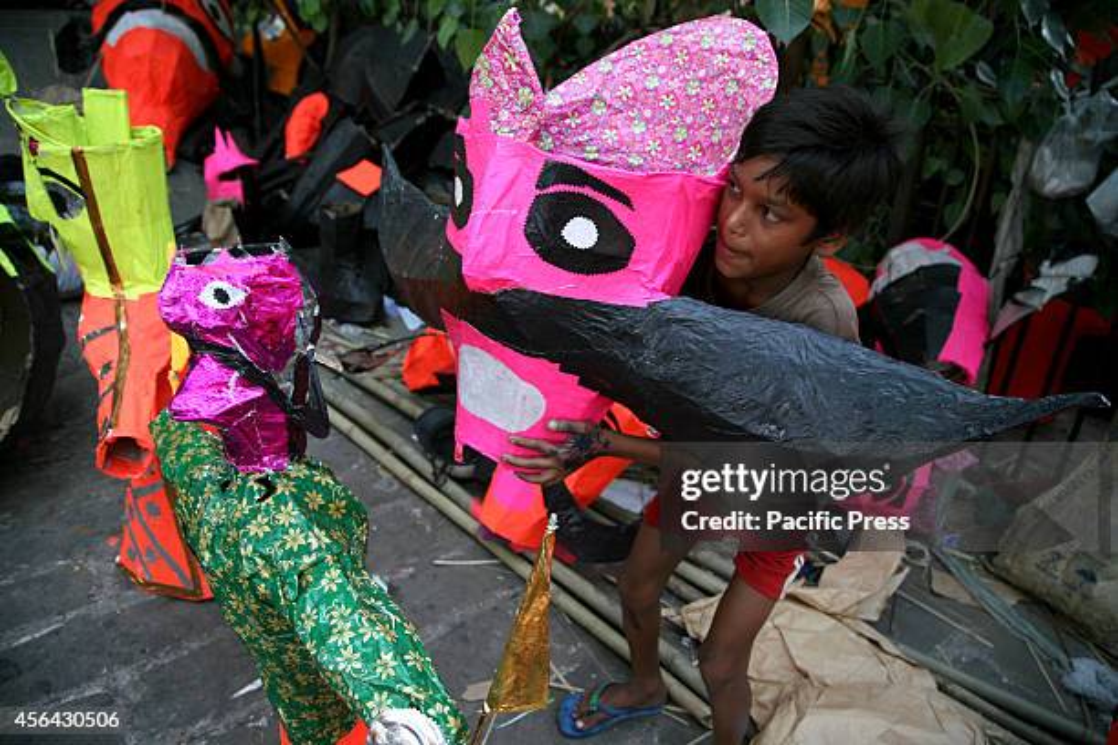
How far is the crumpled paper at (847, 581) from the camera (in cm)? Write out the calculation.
Endpoints: (788, 587), (886, 606)
Actual span ≈ 31.6 cm
Span in the image = √((886 - 788)² + (606 - 587)²) = 100 px
Focal length ≈ 790 px
Distance from the camera = focal length · actual span / span in the image = 790 · 31.6 / 100 = 249.6 cm
